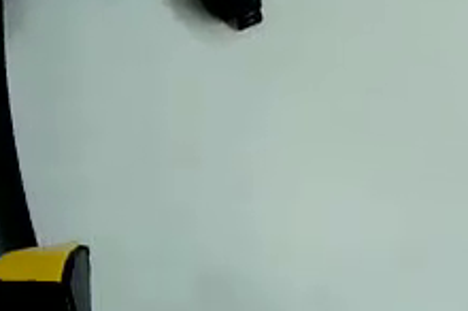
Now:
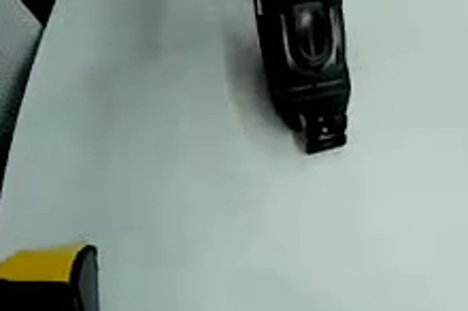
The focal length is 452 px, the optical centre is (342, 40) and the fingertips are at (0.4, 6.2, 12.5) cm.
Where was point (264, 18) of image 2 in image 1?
out of view
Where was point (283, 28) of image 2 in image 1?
out of view
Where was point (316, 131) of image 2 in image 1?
[242, 14]
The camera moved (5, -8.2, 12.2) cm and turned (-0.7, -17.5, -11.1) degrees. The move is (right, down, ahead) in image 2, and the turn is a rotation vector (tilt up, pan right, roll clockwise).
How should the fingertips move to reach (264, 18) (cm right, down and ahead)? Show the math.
In image 1: out of view, so can't triangulate
Depth by eye ≈ 24.4 cm
Right of the camera = (x − centre x) × depth ÷ focal length = (264 − 342) × 24.4 ÷ 452 = -4.2 cm
Down from the camera = (y − centre y) × depth ÷ focal length = (18 − 40) × 24.4 ÷ 452 = -1.2 cm
From the fingertips = (right, down, depth) − fingertips = (-4.2, -1.2, 24.4) − (0.4, 6.2, 12.5) = (-4.6, -7.4, 11.9) cm
Is that point where the fingertips would close? no
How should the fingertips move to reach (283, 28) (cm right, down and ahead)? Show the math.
In image 1: out of view, so can't triangulate
Depth by eye ≈ 23.5 cm
Right of the camera = (x − centre x) × depth ÷ focal length = (283 − 342) × 23.5 ÷ 452 = -3.1 cm
Down from the camera = (y − centre y) × depth ÷ focal length = (28 − 40) × 23.5 ÷ 452 = -0.6 cm
From the fingertips = (right, down, depth) − fingertips = (-3.1, -0.6, 23.5) − (0.4, 6.2, 12.5) = (-3.5, -6.8, 11.0) cm
Is that point where the fingertips would close? no
